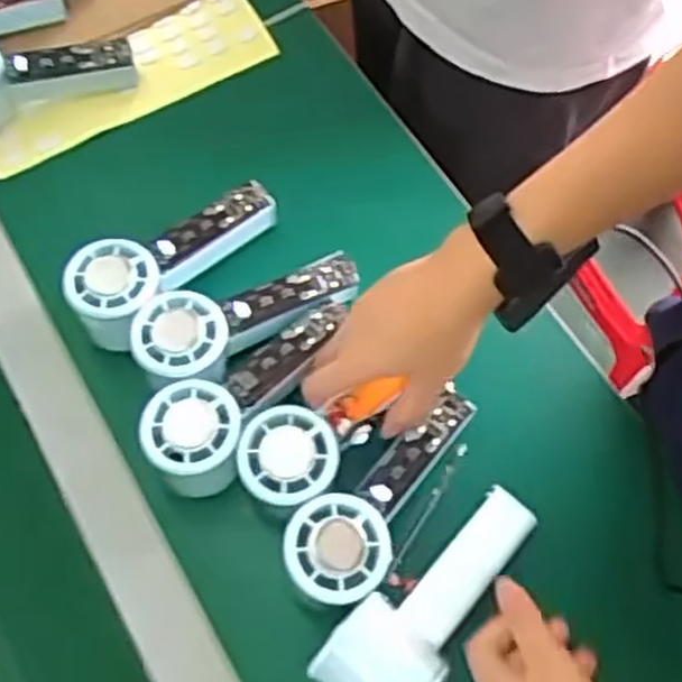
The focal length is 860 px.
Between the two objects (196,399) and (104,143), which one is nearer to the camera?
(196,399)

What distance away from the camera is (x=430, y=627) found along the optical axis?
0.482 metres

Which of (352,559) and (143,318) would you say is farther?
(143,318)

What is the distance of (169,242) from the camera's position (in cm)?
54.8

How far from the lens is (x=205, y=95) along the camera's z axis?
64.7cm

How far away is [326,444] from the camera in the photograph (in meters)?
0.495

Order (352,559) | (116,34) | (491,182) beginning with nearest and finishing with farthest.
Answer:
(352,559)
(116,34)
(491,182)

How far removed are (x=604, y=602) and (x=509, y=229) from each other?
0.807ft

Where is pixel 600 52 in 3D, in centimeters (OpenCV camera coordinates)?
(19.0, -21.2, 62.1)

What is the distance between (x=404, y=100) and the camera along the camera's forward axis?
2.328 feet

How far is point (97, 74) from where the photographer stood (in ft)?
2.021

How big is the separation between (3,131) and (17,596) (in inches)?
25.49

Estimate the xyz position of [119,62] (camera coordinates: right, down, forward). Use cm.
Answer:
(-16.2, -20.4, 61.6)

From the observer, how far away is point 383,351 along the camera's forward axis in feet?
1.510

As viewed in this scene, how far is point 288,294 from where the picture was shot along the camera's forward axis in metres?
0.543

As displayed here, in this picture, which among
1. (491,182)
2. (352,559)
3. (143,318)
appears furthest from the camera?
(491,182)

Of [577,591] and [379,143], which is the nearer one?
[577,591]

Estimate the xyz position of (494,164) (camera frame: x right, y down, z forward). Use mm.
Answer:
(129, -149, 719)

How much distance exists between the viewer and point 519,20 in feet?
1.892

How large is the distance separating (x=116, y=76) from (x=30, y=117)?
0.231ft

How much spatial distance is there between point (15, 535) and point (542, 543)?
713 mm

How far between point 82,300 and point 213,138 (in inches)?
7.30

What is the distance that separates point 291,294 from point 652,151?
233 millimetres
